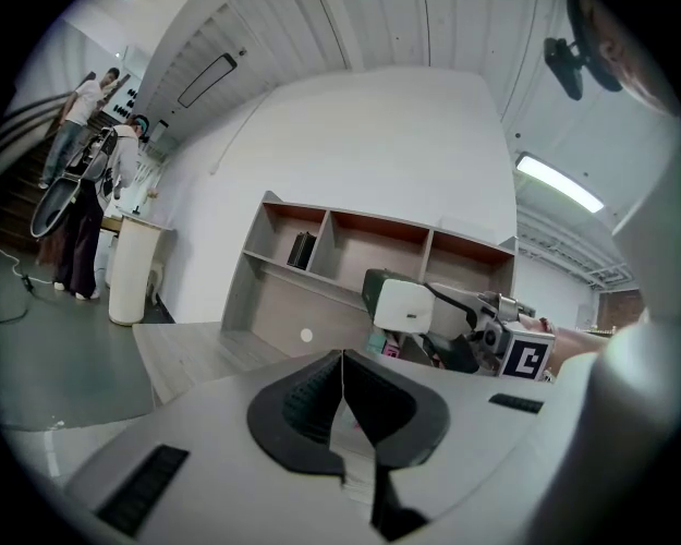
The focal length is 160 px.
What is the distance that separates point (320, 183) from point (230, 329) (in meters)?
0.748

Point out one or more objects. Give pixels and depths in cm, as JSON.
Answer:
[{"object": "pack", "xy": [401, 305], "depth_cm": 22.1}]

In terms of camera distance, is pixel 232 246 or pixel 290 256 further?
pixel 232 246

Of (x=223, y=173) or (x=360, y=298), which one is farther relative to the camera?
(x=223, y=173)

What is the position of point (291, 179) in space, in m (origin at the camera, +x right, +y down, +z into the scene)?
(-0.248, -0.471, 0.748)

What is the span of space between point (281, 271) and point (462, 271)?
0.674 meters

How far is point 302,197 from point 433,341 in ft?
2.394

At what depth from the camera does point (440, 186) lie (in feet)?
1.710

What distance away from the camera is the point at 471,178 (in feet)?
1.596

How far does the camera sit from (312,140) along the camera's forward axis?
76.5 cm

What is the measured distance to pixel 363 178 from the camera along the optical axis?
625 millimetres

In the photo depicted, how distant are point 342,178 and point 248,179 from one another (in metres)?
0.642

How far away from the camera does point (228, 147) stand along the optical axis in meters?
1.103

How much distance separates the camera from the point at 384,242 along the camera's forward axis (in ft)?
1.826

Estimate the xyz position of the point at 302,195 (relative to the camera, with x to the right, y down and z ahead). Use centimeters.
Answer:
(-17.5, -35.4, 70.5)

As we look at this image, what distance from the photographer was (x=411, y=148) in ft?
1.910

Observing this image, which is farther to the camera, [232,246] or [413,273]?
[232,246]

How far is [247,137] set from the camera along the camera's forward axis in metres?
1.019
